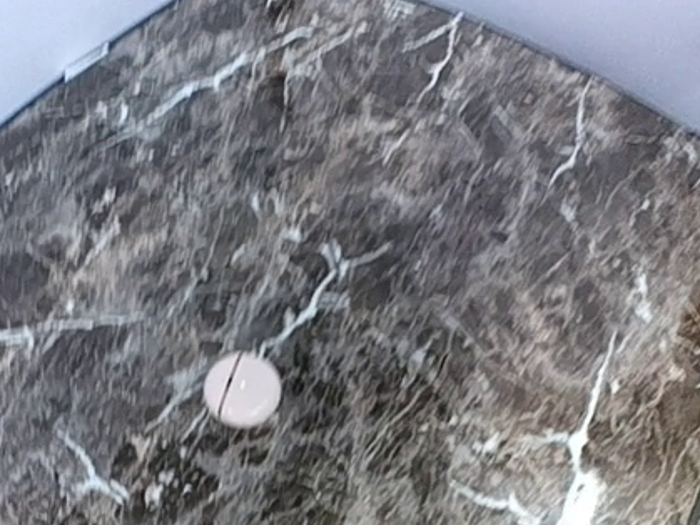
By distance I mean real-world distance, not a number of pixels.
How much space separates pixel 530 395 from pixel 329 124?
29.8 centimetres

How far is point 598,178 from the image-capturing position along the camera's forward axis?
52.0 cm

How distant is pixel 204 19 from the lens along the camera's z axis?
2.012 feet

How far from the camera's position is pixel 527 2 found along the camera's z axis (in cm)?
66.8

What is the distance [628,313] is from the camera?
43.8 centimetres

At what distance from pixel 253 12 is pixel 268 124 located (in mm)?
200

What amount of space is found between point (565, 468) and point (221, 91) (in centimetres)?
45.4

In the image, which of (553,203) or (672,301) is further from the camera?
(553,203)

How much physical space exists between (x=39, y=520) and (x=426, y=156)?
42.9 cm

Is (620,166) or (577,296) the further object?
(620,166)

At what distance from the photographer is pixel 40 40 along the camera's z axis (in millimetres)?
523

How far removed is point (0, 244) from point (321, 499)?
334 mm

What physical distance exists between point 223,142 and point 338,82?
140 millimetres

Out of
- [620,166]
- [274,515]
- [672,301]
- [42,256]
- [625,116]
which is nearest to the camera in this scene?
[274,515]

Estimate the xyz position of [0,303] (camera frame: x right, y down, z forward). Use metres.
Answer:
(-0.274, 0.032, 0.393)

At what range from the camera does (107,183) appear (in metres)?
0.467

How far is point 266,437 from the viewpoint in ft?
1.186

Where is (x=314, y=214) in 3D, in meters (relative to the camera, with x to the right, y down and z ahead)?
(-0.028, -0.039, 0.464)

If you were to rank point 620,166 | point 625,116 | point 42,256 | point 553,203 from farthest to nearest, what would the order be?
point 625,116 → point 620,166 → point 553,203 → point 42,256

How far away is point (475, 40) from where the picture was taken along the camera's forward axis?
24.60 inches

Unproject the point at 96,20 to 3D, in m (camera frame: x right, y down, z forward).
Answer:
(-0.286, -0.284, 0.578)

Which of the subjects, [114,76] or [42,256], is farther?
[114,76]

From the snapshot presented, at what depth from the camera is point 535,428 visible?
37.9 centimetres
